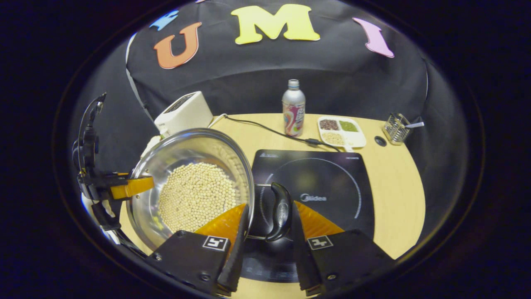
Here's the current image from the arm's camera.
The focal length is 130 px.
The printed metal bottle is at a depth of thirty-four centimetres.
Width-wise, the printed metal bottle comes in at six centimetres.
